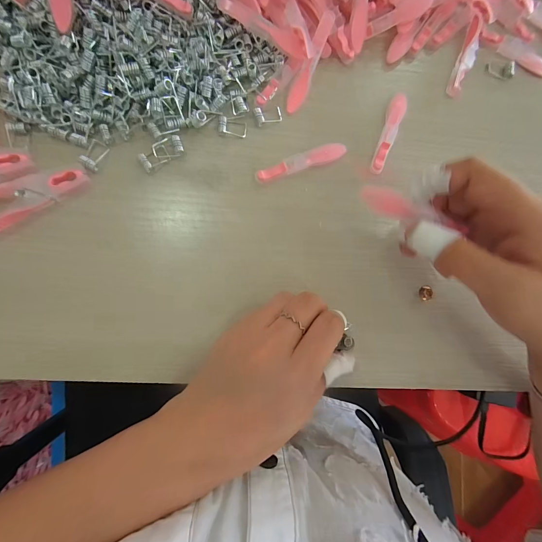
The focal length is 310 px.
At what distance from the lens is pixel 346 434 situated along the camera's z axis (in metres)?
0.33

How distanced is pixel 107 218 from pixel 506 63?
37.4cm

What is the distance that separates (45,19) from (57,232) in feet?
0.51

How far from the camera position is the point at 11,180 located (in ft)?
0.74

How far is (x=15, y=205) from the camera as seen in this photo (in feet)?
0.74

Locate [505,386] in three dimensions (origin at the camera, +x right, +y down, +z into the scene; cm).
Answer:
(18.8, 9.3, 24.2)

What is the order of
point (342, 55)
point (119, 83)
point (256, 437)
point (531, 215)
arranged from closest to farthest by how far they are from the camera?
point (531, 215), point (256, 437), point (119, 83), point (342, 55)

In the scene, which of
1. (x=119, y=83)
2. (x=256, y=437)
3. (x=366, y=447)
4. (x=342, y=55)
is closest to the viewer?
(x=256, y=437)

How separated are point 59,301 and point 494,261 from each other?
280mm

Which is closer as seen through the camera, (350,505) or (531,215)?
(531,215)

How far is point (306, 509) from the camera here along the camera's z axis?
18.8 cm

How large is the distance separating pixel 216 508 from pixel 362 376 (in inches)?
5.14

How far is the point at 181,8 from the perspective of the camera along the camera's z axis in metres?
0.23

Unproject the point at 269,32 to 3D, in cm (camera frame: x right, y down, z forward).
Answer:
(-0.1, -18.7, 23.8)

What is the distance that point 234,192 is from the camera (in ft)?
0.81

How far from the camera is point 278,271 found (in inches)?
9.57

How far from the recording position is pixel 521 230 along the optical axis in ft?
0.48

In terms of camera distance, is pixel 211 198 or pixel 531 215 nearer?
pixel 531 215

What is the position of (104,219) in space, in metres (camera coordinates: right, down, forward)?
(-0.127, -0.040, 0.238)

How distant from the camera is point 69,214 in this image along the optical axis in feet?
0.77

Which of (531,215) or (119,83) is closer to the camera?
(531,215)

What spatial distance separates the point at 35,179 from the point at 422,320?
1.028ft

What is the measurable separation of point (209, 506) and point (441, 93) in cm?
36.0
